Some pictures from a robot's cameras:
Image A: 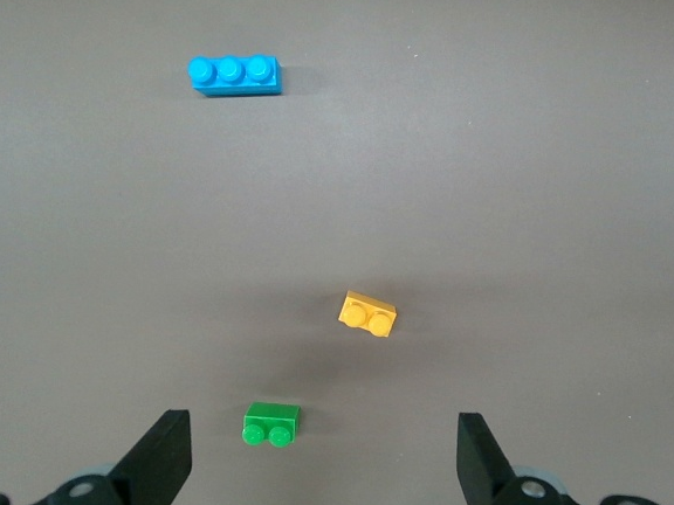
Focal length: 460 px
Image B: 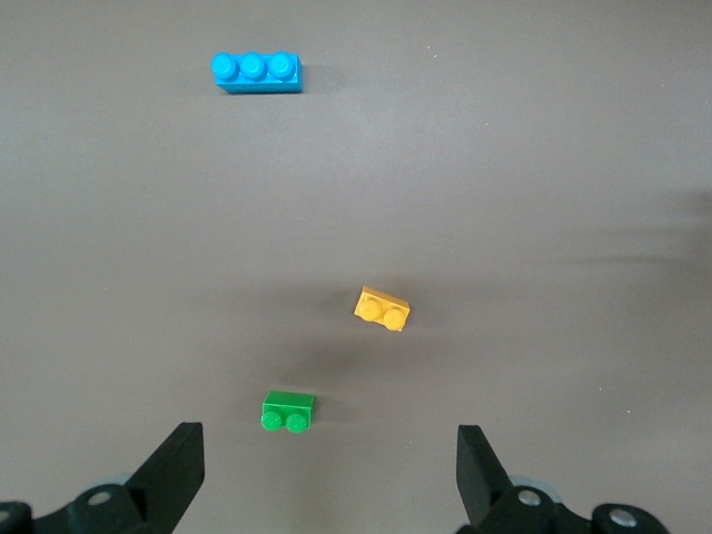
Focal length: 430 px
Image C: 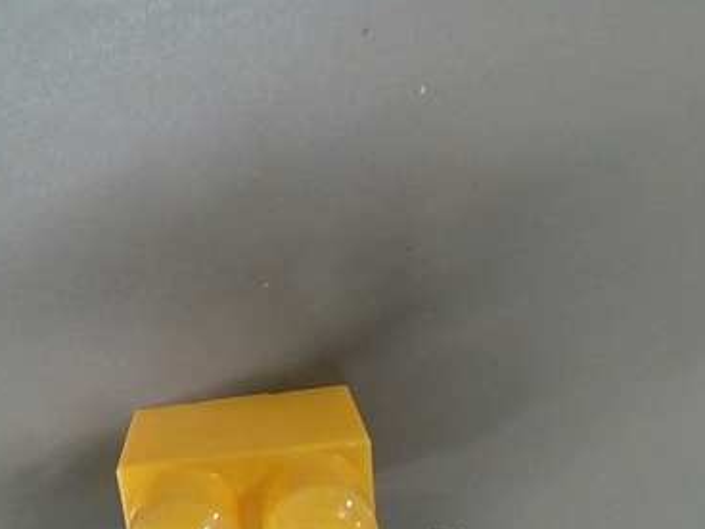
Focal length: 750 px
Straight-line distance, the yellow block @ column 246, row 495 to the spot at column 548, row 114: one hundred thirty millimetres.
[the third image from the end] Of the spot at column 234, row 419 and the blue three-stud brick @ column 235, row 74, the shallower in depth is the blue three-stud brick @ column 235, row 74.
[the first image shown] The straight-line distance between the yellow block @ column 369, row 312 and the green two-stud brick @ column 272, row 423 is one hundred eighty-one millimetres.
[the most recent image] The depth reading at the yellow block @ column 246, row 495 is one hundred seventy-seven millimetres.
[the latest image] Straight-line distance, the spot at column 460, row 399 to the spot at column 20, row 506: one hundred thirty-two millimetres.
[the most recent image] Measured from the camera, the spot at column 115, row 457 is two hundred seven millimetres away.
